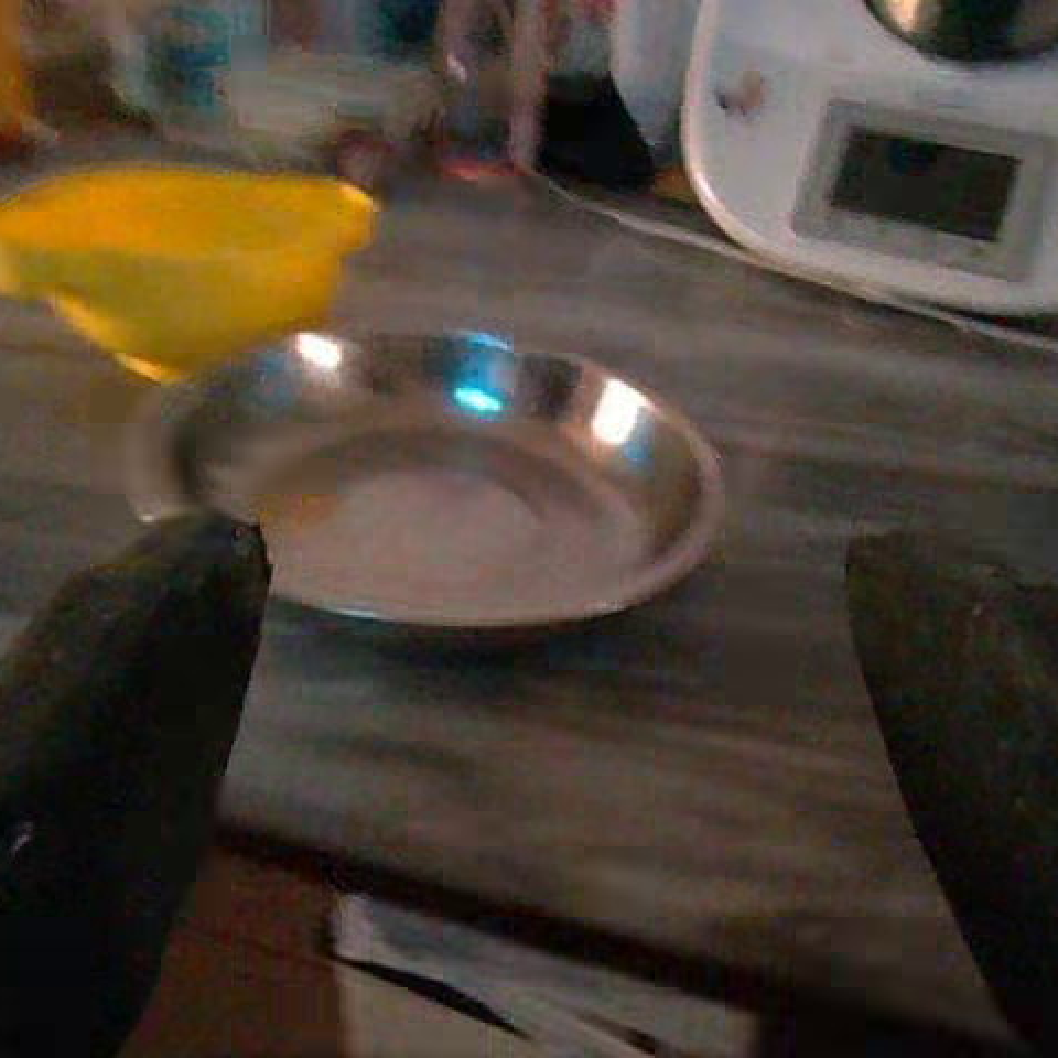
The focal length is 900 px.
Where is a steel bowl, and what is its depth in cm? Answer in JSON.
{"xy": [441, 483], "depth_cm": 27.7}
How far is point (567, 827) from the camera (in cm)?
18.0
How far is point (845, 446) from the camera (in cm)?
34.1
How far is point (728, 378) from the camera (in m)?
0.385
